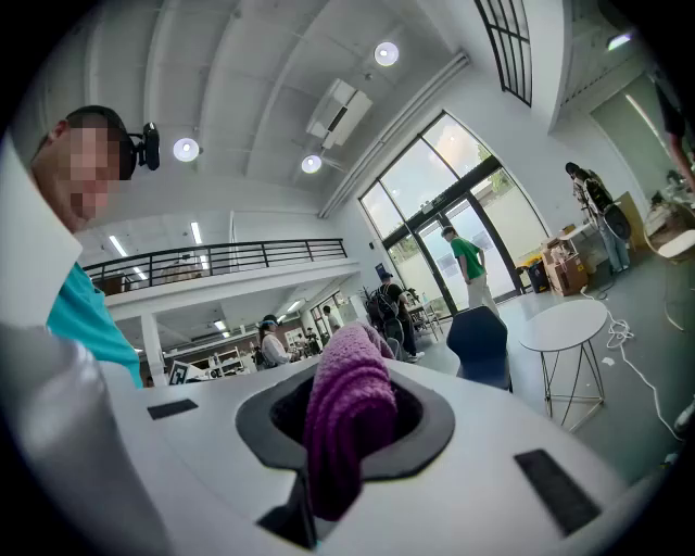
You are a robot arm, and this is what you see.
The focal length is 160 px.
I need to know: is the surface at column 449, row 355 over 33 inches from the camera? Yes.
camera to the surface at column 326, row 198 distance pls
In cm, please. 544 centimetres.
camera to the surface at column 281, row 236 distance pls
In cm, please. 424 centimetres.
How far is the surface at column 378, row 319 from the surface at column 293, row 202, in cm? 442 centimetres.
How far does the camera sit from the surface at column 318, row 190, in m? 5.65 metres.
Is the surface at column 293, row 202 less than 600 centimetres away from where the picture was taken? Yes.
